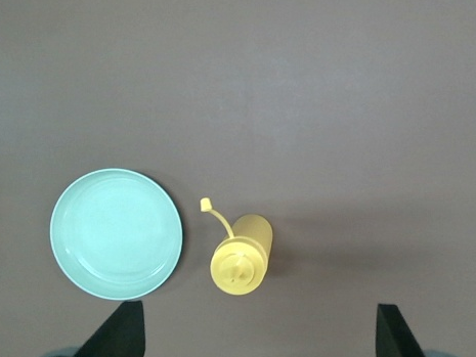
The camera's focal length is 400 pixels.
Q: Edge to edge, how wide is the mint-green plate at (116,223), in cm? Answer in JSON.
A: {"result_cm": 19.6}
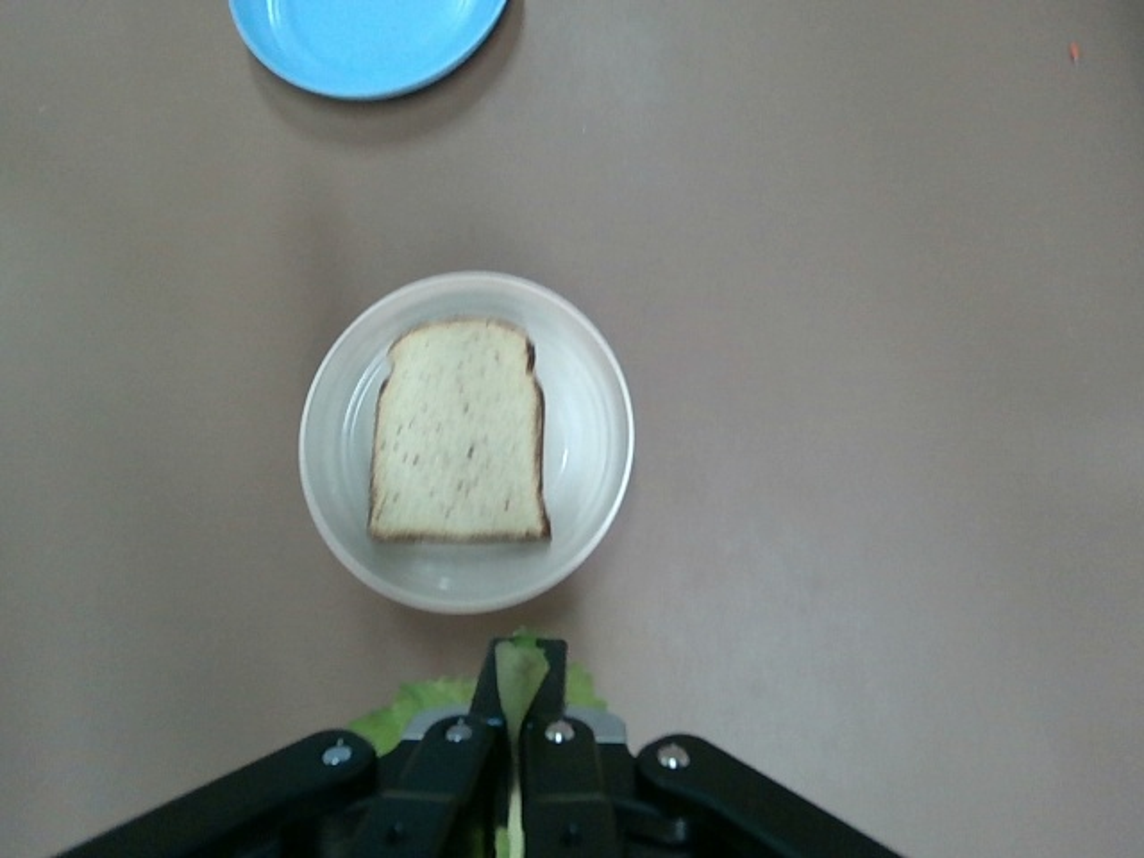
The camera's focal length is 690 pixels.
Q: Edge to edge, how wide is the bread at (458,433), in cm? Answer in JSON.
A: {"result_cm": 10.1}
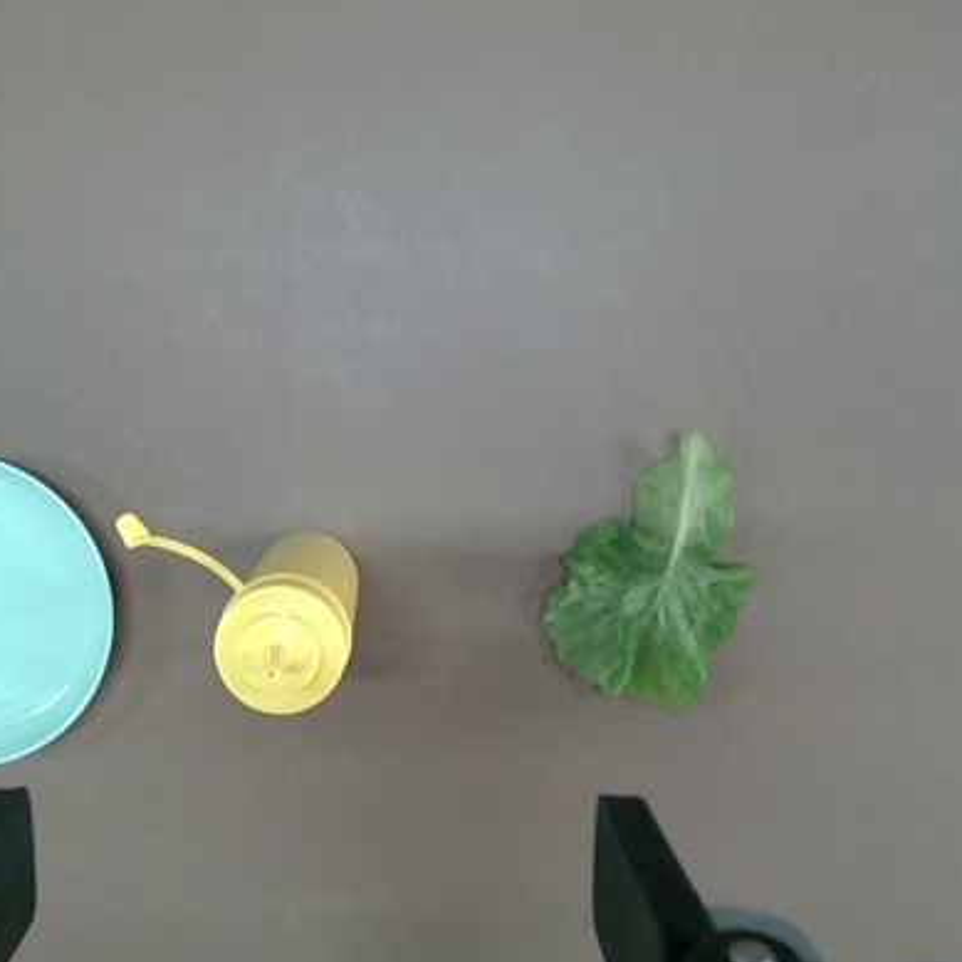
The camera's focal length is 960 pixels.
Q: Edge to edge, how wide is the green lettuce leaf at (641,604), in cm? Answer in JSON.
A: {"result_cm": 10.2}
